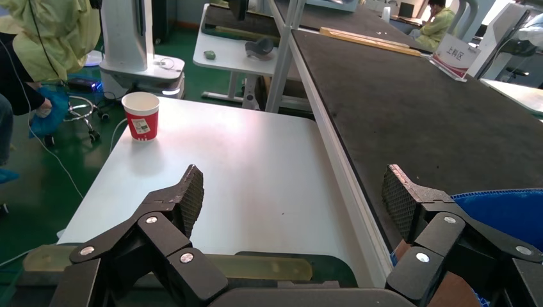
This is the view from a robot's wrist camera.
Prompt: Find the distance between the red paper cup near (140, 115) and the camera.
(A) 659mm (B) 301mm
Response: (A)

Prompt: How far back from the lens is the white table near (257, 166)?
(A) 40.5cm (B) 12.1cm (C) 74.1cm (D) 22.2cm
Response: (C)

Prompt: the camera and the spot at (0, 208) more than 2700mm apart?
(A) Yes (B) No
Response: (B)

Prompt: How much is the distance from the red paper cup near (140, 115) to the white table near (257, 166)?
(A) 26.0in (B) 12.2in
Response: (B)

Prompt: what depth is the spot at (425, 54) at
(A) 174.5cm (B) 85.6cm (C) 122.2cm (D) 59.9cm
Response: (C)

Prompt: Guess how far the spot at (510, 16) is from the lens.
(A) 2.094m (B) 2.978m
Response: (B)

